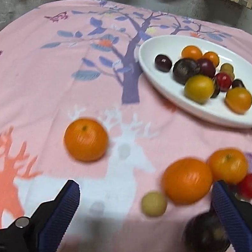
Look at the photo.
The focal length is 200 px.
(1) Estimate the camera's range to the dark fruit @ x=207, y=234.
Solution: I'd estimate 13.7 centimetres.
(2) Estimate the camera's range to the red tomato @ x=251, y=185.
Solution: I'd estimate 17.2 centimetres.
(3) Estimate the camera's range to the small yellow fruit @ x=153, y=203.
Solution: I'd estimate 15.5 centimetres.
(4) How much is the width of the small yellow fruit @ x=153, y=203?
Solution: 2.3 centimetres or so.
